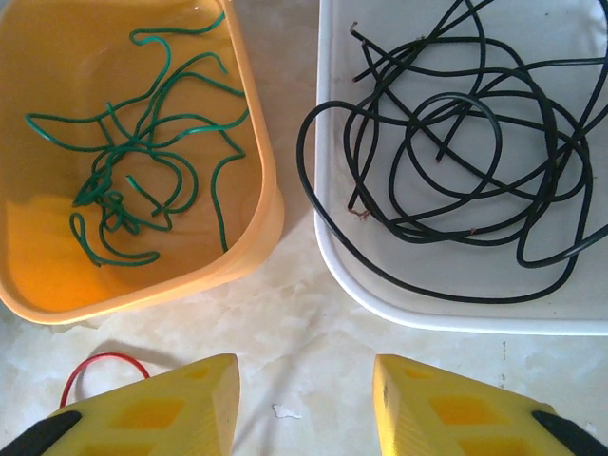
The spot at column 355, row 420 — depth?
Roughly 20.0 cm from the viewpoint.
Give the depth of the spot at column 479, row 81 relative to the camera.
22.1 cm, roughly.
How far into the scene is the white bin near column 457, row 319, counting from the camera?
It's about 14.4 cm away.
what depth is the orange bin near column 270, row 210 at
Estimated at 17.6 cm.
Find the distance between the spot at column 17, row 137 and the camera.
Roughly 24.0 cm from the viewpoint.
Need depth of the spot at column 111, row 231 from the camera.
The spot at column 111, row 231 sits about 25.3 cm away.
